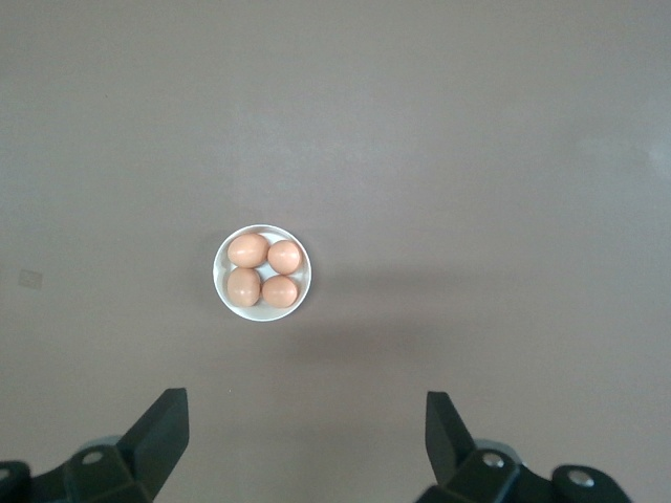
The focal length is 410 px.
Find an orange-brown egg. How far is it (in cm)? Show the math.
Pixel: (243, 285)
Opposite edges: (243, 268), (243, 306)
Span in the image = 306 − 268 = 38 px
Physical span ≈ 4.6 cm
Depth = focal length × physical span ÷ span in the image = 410 × 4.6 ÷ 38 = 49.6 cm
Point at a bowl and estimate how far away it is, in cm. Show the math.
Pixel: (262, 311)
Opposite edges: (213, 272), (310, 272)
Span in the image = 310 − 213 = 97 px
Physical span ≈ 11.9 cm
Depth = focal length × physical span ÷ span in the image = 410 × 11.9 ÷ 97 = 50.3 cm
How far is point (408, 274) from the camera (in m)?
0.542
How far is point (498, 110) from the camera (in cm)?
51.9
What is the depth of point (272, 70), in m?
0.508
